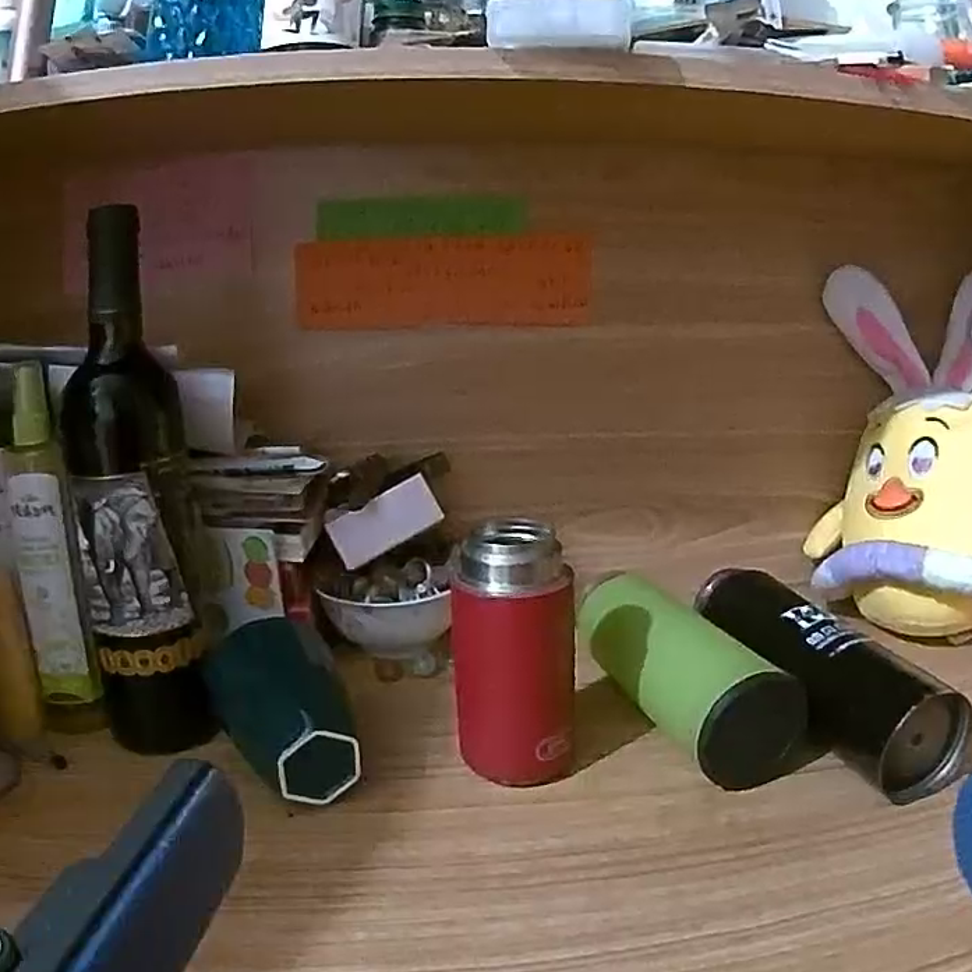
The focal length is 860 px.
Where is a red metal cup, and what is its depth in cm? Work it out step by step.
Position in the image: (511, 575)
Edges: (452, 651), (573, 651)
Size in pixels = 573 - 452 = 121 px
Real size ~ 6.0 cm
Distance from the camera = focal length * real size / size in pixels = 860 * 6.0 / 121 = 42.6 cm
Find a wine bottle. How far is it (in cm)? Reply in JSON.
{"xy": [147, 557], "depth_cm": 39.8}
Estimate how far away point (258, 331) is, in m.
0.562
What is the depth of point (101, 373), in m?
0.379
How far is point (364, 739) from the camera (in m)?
0.463
